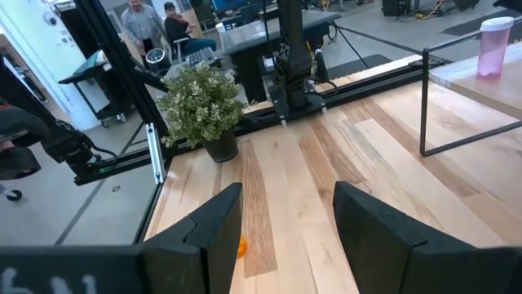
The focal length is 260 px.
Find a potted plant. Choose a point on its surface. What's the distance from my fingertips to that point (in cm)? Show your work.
Where the fingertips would meet: at (289, 193), depth ≈ 10.9 cm
Potted plant: at (200, 106), depth ≈ 49.9 cm
Forward = object depth - fingertip depth = 49.9 - 10.9 = 39.0 cm
Right of the fingertips ≈ -13.0 cm
Down from the fingertips ≈ -9.7 cm
Straight-line distance = √(forward² + right² + down²) = √(39.0² + (-13.0)² + (-9.7)²) = 42.2 cm
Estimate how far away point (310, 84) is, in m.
0.788
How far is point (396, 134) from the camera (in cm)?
51.6
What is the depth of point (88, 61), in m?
3.677
